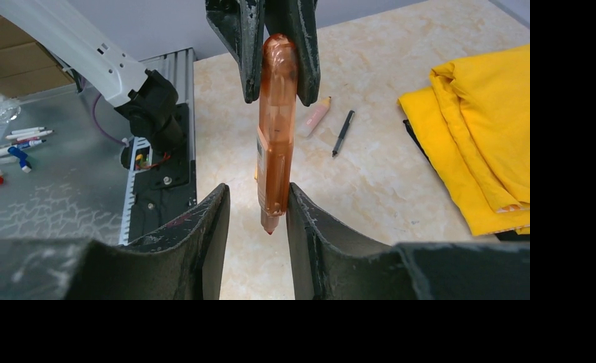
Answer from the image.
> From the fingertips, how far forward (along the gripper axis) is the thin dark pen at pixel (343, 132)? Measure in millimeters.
246
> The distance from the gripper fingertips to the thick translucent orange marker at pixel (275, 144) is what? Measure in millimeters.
48
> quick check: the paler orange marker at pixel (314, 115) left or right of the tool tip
right
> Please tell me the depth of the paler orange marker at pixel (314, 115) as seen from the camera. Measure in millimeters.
491
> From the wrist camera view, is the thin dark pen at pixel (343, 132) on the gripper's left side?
No
